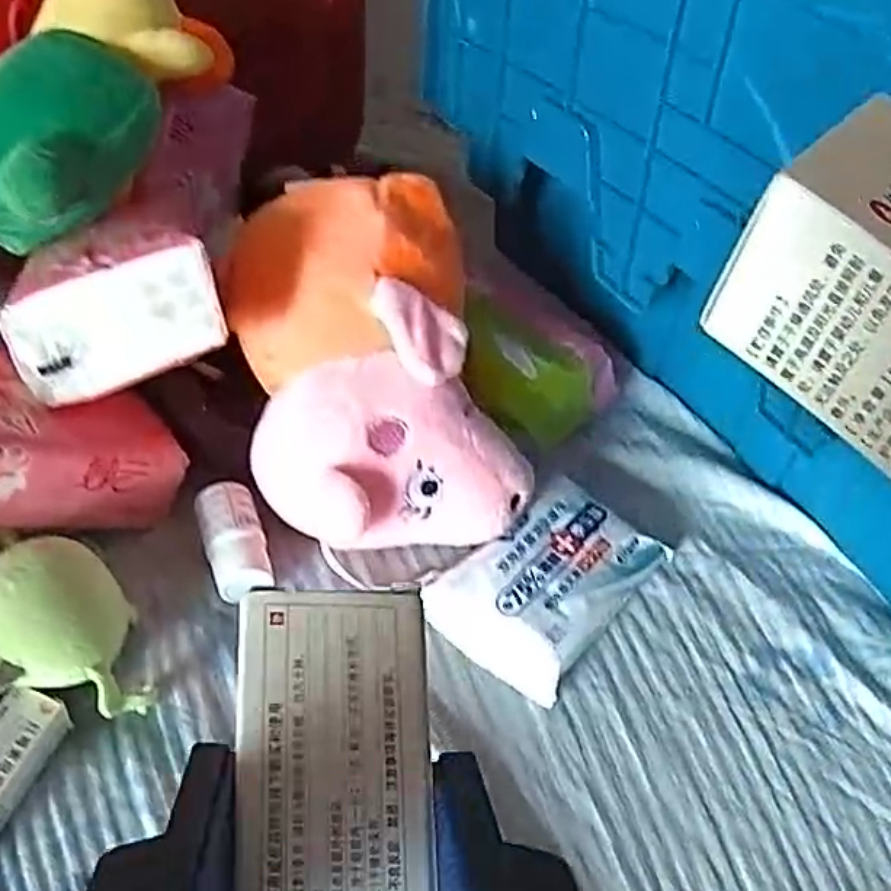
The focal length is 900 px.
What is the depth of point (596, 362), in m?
0.46
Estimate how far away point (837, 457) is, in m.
0.39
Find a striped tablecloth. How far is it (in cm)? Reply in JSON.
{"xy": [765, 830], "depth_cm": 33.9}
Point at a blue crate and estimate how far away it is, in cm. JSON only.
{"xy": [765, 45], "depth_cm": 28.1}
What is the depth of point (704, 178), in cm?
34.3
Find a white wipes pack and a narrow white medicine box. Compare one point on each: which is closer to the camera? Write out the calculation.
White wipes pack: pixel (547, 583), depth ≈ 39.5 cm
Narrow white medicine box: pixel (332, 845), depth ≈ 11.4 cm
Depths: 11.4 < 39.5
Answer: narrow white medicine box
